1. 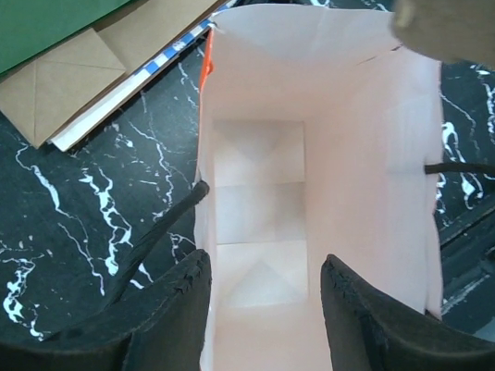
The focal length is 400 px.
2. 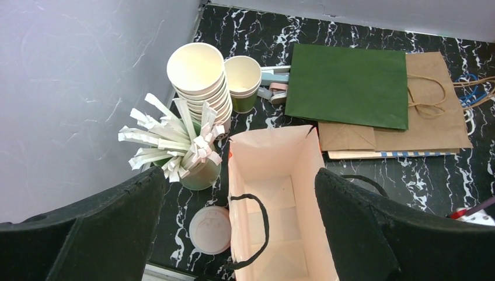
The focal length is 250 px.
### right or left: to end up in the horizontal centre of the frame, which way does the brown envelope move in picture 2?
left

